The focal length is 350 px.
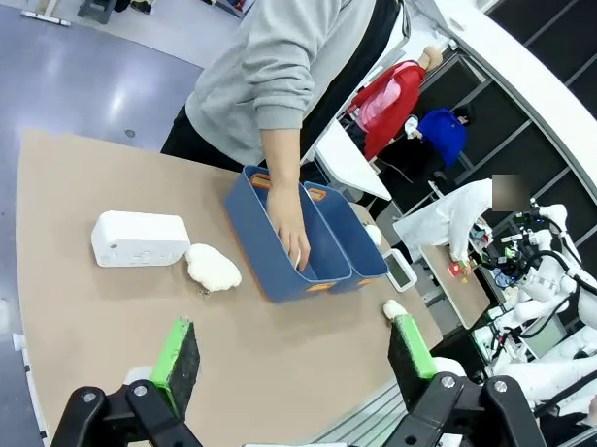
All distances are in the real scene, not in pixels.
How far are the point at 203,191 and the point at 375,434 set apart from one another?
603 millimetres

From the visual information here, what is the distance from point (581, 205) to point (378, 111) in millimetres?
3313

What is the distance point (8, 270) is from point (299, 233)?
116.0 cm

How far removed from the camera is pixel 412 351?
0.131 metres

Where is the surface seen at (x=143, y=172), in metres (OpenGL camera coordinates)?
(-0.289, 0.097, -0.609)

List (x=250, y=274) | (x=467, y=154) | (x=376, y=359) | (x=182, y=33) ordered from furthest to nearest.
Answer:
(x=467, y=154) → (x=182, y=33) → (x=376, y=359) → (x=250, y=274)

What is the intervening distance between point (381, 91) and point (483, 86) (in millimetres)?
3226

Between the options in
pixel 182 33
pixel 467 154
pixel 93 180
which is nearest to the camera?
pixel 93 180

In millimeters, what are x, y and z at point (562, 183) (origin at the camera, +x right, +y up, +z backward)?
(3494, 549, -3719)

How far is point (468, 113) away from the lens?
3206 mm

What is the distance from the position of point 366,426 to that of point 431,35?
5.029m

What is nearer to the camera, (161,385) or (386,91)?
(161,385)

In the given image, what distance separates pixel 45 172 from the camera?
1.449ft

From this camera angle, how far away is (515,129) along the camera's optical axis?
13.818 feet

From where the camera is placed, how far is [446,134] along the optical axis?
324.7 centimetres

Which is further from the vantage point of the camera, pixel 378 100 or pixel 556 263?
pixel 378 100

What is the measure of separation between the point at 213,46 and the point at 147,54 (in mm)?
1197

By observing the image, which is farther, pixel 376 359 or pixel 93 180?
pixel 376 359

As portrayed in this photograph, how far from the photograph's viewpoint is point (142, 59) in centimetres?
250.0

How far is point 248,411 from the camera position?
0.452m

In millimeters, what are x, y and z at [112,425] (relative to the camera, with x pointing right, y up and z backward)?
(-64, -69, -94)

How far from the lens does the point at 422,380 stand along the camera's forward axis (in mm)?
115

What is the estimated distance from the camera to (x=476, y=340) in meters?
1.847
